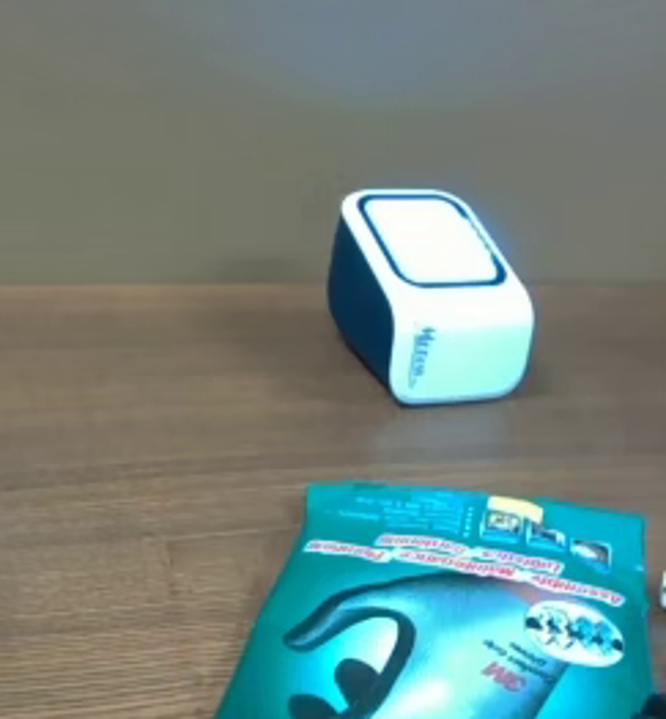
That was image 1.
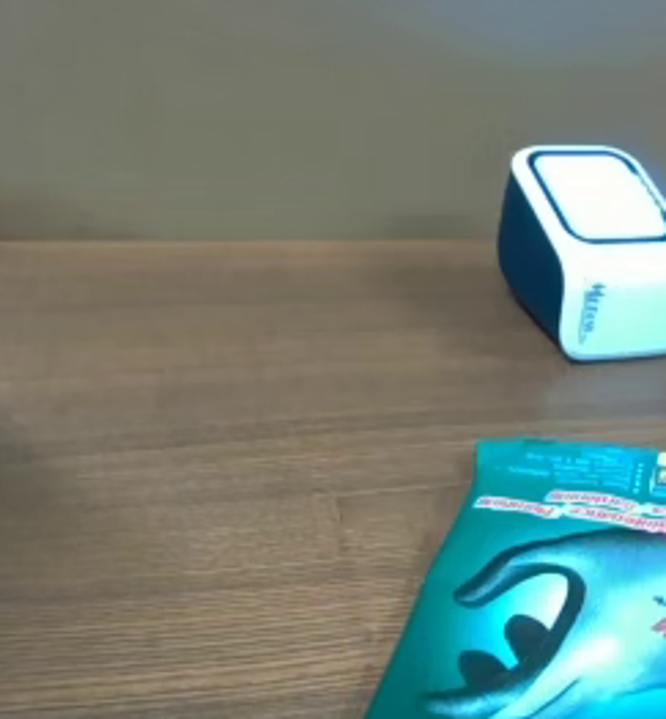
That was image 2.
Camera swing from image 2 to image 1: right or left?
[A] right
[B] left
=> A
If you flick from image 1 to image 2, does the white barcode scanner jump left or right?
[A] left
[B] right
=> B
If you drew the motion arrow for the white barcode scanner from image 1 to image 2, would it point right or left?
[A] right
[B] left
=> A
